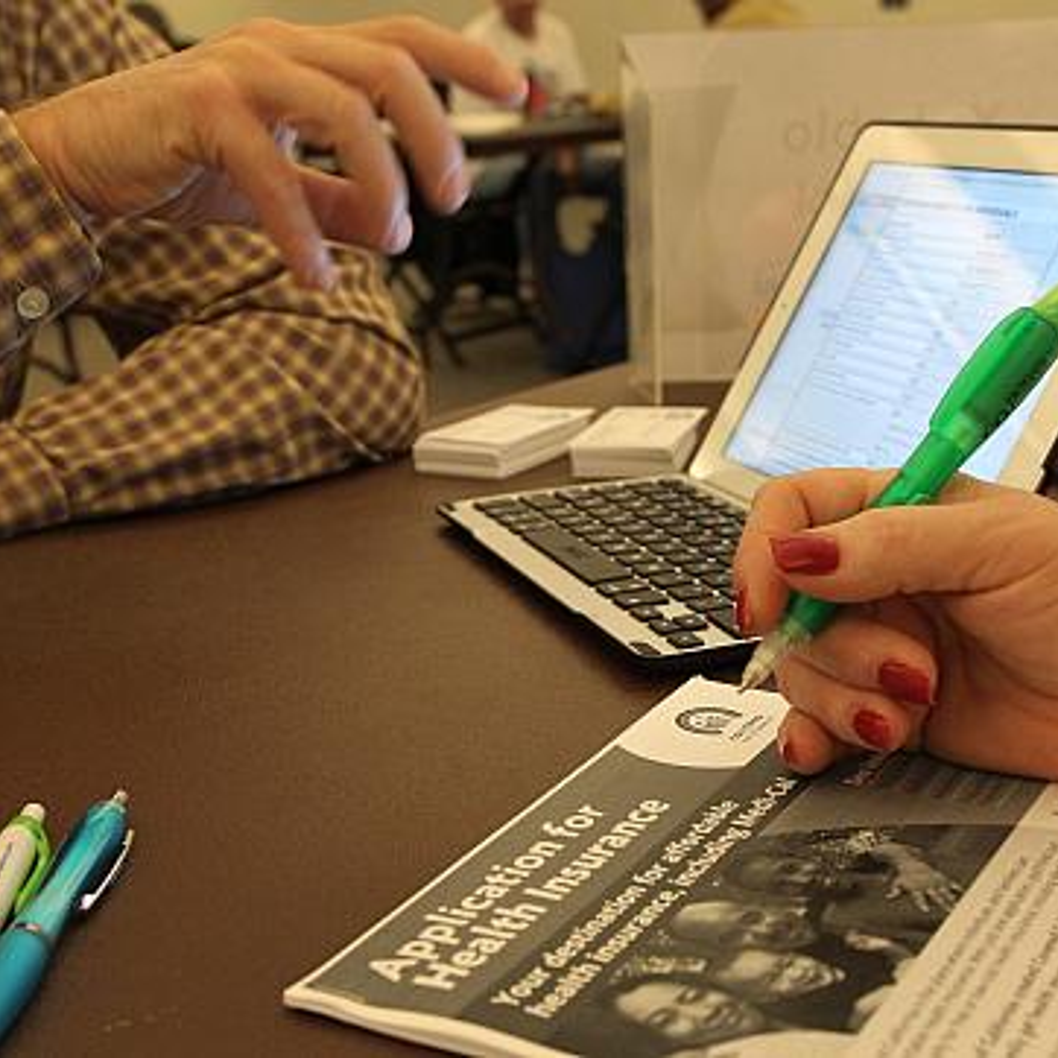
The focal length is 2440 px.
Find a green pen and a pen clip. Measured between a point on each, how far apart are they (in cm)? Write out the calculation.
Green pen: pixel (951, 436), depth ≈ 73.0 cm
Pen clip: pixel (36, 860), depth ≈ 68.5 cm
Offset in the image plane ≈ 28.7 cm
Depth offset = 73.0 − 68.5 = 4.5 cm
Straight-line distance = √(offset in the image plane² + depth offset²) = √(28.7² + 4.5²) = 29.1 cm
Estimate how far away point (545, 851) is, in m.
0.69
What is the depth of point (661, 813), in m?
0.70
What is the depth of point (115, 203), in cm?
91.2
